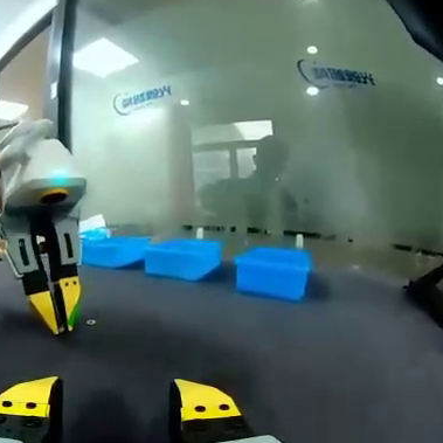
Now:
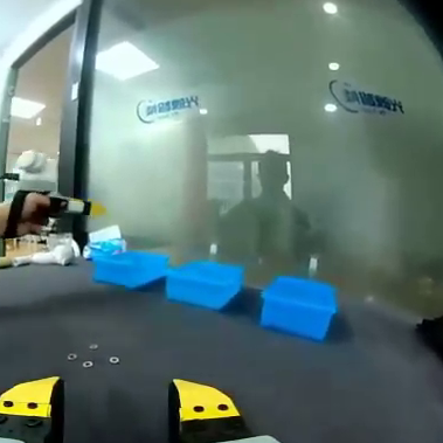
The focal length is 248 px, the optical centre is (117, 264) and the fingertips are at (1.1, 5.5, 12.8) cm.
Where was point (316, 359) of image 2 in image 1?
[295, 321]
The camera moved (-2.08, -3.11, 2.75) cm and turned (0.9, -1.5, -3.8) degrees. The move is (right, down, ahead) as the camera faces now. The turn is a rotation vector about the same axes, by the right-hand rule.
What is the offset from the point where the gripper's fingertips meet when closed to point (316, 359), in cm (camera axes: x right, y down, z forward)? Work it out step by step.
Match in image 1: (295, 321)
Lens distortion: too large to triangulate
Depth ≈ 20.7 cm
Right of the camera ≈ 23.6 cm
Down from the camera ≈ 11.2 cm
Offset = (right, down, depth) - fingertips = (23.6, 11.2, 20.7) - (1.1, 5.5, 12.8) = (22.5, 5.7, 7.9) cm
Between the fingers? no
